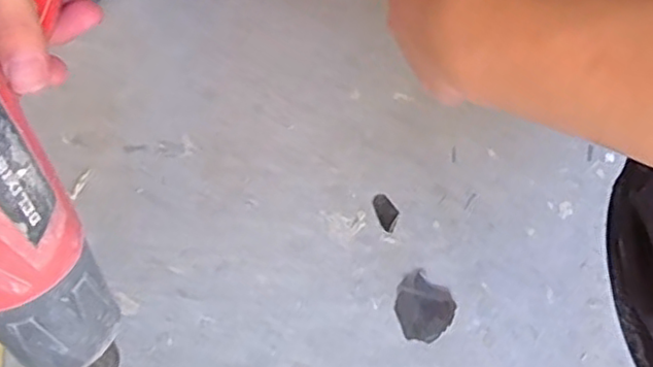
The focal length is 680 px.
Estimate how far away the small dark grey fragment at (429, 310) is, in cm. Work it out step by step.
Endpoints: (421, 268), (421, 341)
True size: about 5.4 cm
Apparent size = 341 - 268 = 73 px
Distance from the camera = focal length * true size / apparent size = 680 * 5.4 / 73 = 50.3 cm
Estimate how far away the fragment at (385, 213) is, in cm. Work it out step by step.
Endpoints: (373, 197), (394, 225)
True size: about 2.8 cm
Apparent size = sqrt((394 - 373)^2 + (225 - 197)^2) = 35 px
Distance from the camera = focal length * true size / apparent size = 680 * 2.8 / 35 = 54.4 cm
